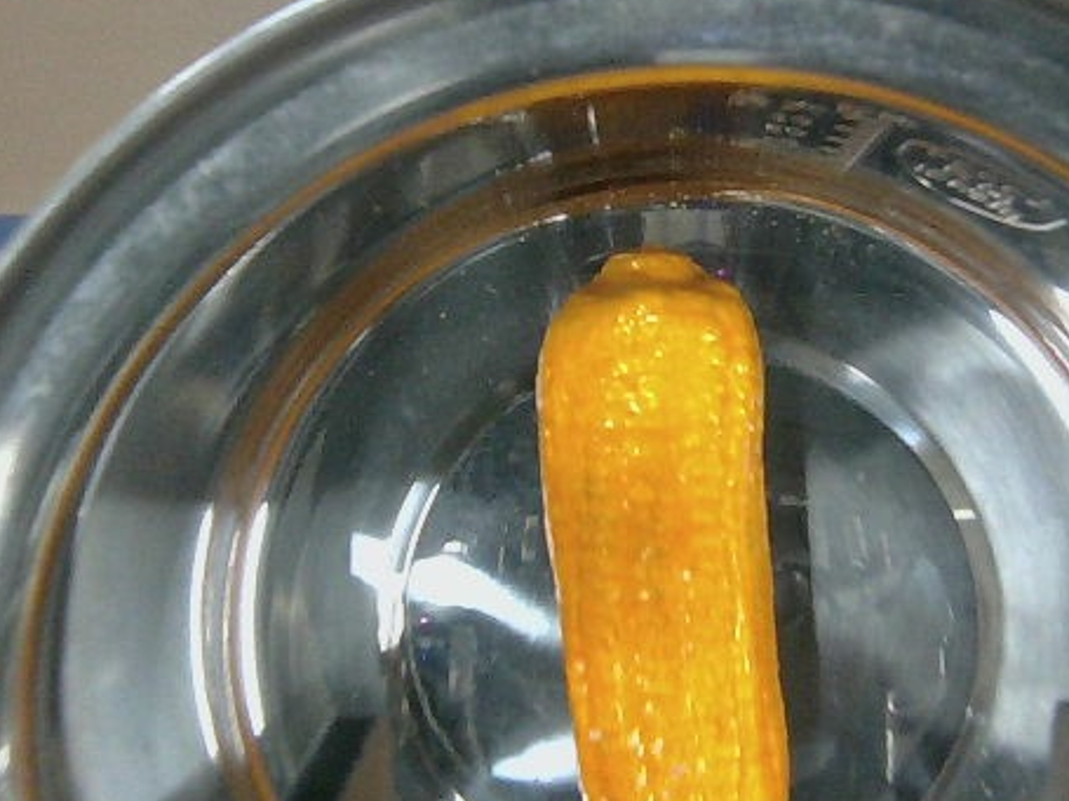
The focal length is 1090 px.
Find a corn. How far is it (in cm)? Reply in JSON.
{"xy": [651, 365], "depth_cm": 20.7}
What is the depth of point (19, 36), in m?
0.275
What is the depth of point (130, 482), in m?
0.189
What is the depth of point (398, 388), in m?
0.240
